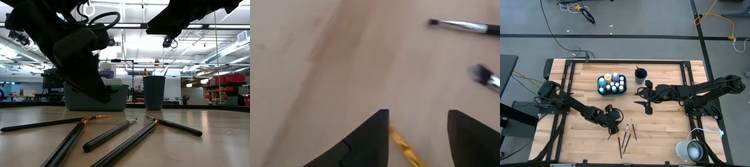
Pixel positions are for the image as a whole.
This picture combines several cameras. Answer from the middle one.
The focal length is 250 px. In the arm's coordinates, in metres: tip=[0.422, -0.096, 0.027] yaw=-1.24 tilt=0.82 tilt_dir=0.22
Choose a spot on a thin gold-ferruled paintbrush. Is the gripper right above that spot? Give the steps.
Thin gold-ferruled paintbrush: pixel (411, 155)
Where the gripper would land: (410, 138)
Gap right in the image ≈ 0.000 m
Gap up in the image ≈ -0.009 m
Image right, in the arm's axes = (cos(yaw), sin(yaw)) = (cos(-1.24), sin(-1.24)) = (0.325, -0.946)
Image up, in the arm's axes = (-sin(yaw), cos(yaw)) = (0.946, 0.325)
Move = gap right × image right + gap up × image up = 0.000 × (0.325, -0.946) + (-0.009) × (0.946, 0.325) = (-0.009, -0.003) m
Target = tip + move = (0.422, -0.096) + (-0.009, -0.003) = (0.413, -0.099) m
Distance to move = √((-0.009)² + (-0.003)²) = 0.009 m
Lined up (within 0.02 m)? 0.009 < 0.02, so yes
